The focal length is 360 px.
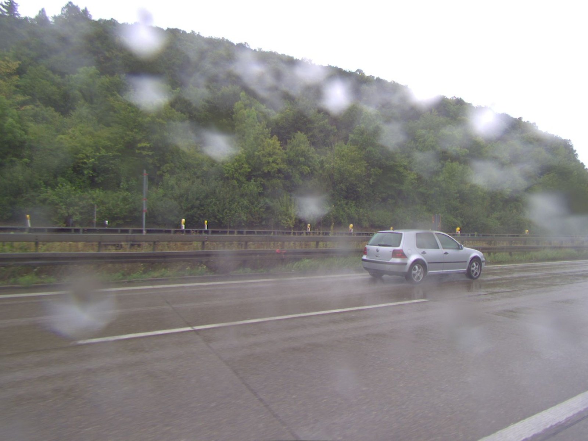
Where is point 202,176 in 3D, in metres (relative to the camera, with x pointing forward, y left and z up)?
(38.28, 9.55, 4.43)

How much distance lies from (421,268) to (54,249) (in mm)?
9179

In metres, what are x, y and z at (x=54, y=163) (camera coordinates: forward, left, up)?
(30.96, 20.07, 4.58)

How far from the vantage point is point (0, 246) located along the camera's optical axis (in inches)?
325

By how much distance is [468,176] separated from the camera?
58952 millimetres

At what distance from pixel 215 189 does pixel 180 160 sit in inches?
235

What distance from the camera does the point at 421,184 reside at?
55.2 m

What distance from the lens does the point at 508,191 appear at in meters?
65.8

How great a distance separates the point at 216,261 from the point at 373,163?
134 feet

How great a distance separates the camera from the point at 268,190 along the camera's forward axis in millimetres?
40951

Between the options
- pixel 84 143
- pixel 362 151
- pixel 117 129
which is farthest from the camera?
pixel 362 151

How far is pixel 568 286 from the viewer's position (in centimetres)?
905

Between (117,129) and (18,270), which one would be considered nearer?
(18,270)

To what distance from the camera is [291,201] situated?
3978cm

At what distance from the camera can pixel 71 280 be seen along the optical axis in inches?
335

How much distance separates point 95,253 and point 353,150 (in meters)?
40.6

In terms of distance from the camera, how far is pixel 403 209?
5068 cm

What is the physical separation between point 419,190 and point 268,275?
49.3 meters

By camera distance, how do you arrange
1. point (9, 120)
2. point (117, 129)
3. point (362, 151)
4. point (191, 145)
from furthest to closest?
point (362, 151) > point (191, 145) > point (117, 129) > point (9, 120)

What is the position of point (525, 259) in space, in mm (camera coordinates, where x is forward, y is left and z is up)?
(18260, -11863, -1923)

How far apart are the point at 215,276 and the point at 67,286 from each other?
139 inches

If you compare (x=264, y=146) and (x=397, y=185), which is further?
(x=397, y=185)

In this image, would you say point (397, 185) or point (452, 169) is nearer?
point (397, 185)
